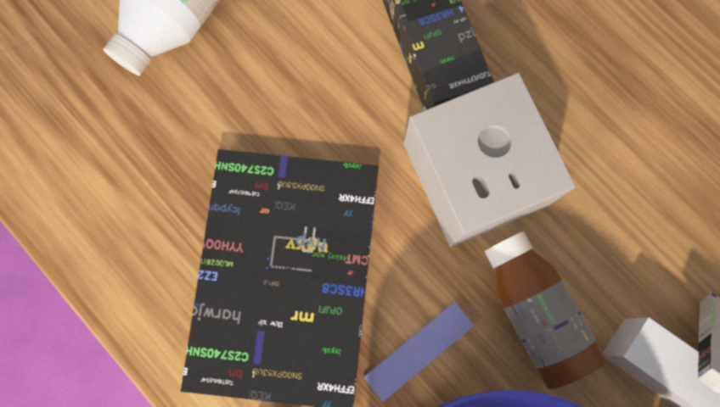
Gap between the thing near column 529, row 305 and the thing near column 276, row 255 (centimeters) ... 7.9 centimetres
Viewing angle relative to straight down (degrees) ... 11 deg
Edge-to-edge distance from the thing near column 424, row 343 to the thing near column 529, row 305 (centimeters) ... 2.5 centimetres
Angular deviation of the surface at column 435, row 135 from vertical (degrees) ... 90 deg
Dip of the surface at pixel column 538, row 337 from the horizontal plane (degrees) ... 43 deg
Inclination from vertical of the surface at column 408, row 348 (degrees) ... 89 deg
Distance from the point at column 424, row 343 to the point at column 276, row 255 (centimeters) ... 12.0 centimetres
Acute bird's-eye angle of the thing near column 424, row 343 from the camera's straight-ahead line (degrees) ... 51 deg
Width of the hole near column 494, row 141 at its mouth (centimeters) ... 2.2 centimetres
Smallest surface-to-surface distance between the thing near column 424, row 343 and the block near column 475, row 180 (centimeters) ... 3.9 centimetres
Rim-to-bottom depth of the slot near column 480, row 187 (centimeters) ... 1.1 centimetres
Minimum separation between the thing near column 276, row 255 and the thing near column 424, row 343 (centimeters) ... 0.5 centimetres
